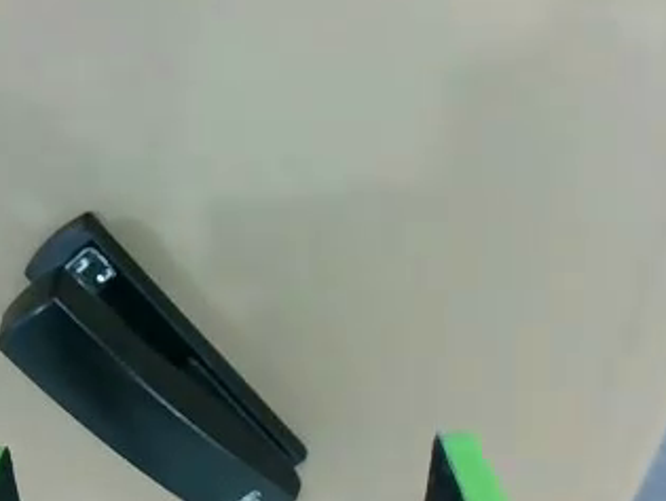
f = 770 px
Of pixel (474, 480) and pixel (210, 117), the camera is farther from pixel (210, 117).
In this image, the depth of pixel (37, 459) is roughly 28.3 cm.
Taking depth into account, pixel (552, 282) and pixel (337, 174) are 8.4 cm apart.
